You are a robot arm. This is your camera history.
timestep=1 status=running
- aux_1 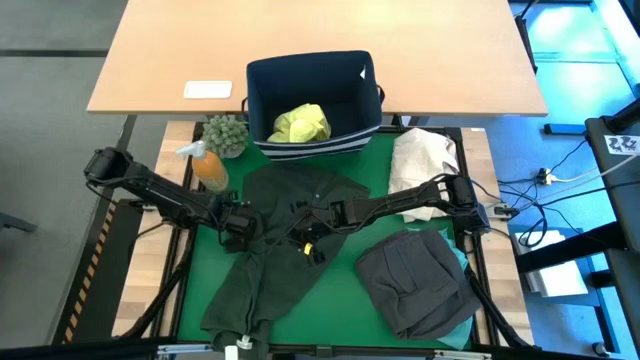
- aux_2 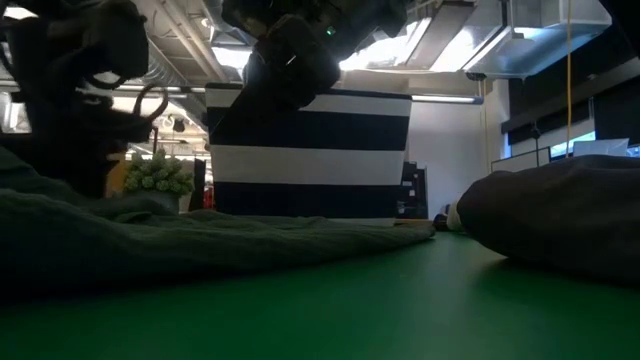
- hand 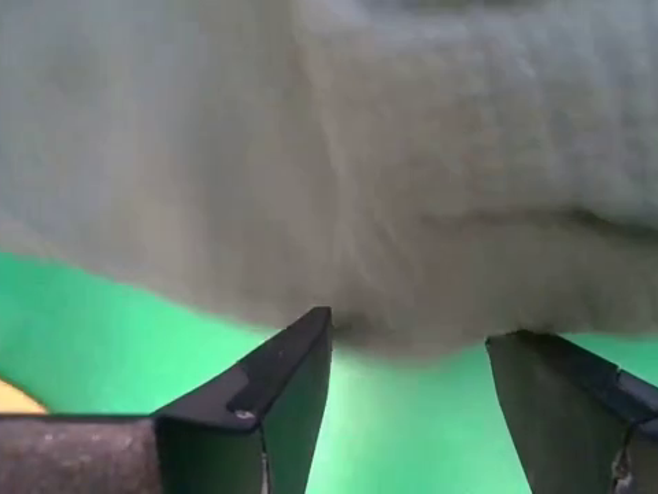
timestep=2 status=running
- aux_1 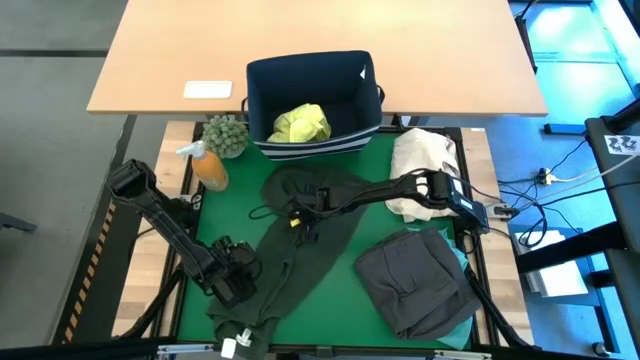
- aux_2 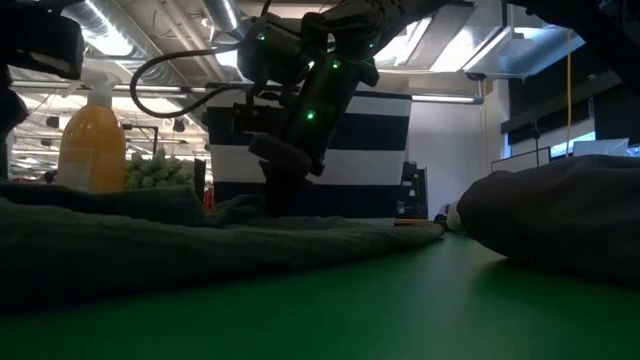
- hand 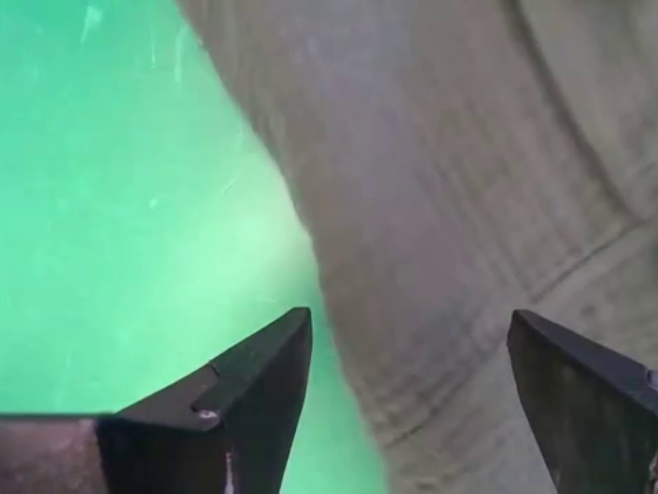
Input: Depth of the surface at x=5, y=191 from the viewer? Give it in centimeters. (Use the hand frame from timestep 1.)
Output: about 14.2 centimetres
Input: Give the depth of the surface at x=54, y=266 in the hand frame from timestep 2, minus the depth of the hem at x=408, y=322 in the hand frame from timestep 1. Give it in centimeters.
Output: 4.3 centimetres
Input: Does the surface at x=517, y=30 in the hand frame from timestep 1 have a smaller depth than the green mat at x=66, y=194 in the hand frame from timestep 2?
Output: yes
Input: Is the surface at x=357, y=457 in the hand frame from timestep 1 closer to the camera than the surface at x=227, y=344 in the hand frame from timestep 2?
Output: yes
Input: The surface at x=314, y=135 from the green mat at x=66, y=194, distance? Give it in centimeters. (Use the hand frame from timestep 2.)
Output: about 8.3 centimetres
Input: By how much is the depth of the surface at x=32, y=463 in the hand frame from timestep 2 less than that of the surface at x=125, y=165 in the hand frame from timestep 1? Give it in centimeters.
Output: 8.8 centimetres
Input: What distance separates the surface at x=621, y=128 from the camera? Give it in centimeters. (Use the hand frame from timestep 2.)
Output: about 11.3 centimetres
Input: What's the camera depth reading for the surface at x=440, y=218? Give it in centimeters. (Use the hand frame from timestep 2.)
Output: about 12.3 centimetres
